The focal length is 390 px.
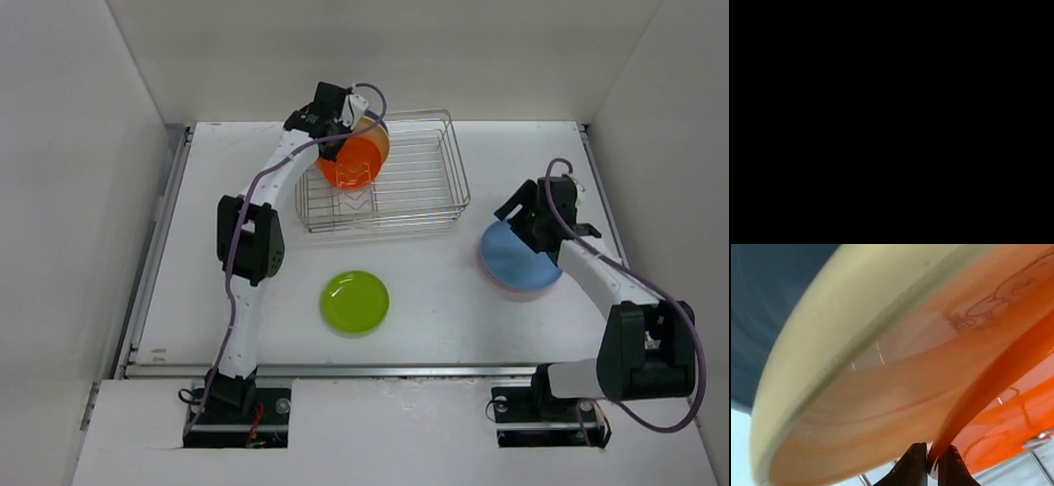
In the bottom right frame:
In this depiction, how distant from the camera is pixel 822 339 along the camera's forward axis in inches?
2.68

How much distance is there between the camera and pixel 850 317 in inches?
2.50

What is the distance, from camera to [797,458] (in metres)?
0.118

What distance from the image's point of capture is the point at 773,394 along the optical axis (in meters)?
0.079

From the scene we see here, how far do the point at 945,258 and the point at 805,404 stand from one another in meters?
0.039

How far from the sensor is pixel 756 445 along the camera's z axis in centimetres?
8.7

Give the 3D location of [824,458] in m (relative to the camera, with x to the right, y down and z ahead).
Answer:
(-0.023, 0.033, 0.136)

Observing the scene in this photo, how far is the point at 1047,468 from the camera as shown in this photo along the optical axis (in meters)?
0.237

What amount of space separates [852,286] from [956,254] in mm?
18

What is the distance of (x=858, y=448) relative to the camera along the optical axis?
0.497 feet

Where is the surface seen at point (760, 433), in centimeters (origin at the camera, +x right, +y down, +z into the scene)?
(-2.7, 1.5, 8.4)

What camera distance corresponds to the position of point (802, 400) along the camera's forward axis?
2.92 inches

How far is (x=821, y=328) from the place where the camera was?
0.068m

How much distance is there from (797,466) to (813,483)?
1.6cm

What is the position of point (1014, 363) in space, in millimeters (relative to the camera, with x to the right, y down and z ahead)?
(36, -1, 110)
